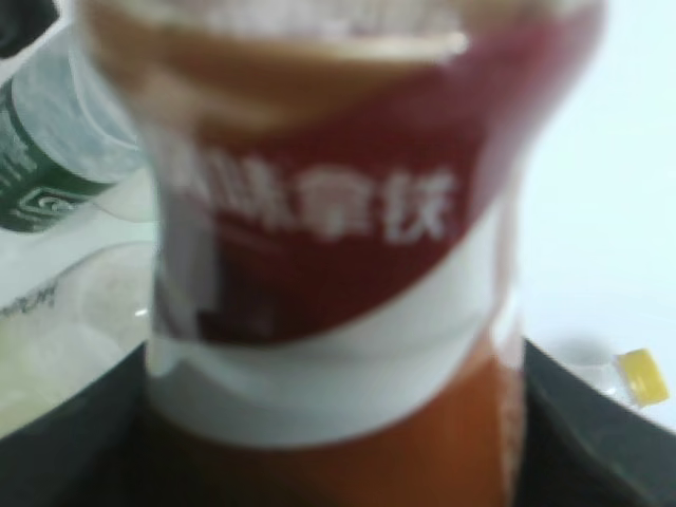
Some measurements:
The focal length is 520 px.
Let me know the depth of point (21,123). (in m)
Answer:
Roughly 0.182 metres
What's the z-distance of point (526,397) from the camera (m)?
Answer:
Roughly 0.080 metres
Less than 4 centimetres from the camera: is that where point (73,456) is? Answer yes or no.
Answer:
No
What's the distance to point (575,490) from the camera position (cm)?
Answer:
Roughly 6.1 centimetres
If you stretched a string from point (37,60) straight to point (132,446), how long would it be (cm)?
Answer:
Roughly 15.7 centimetres
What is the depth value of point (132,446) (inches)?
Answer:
Roughly 2.7 inches
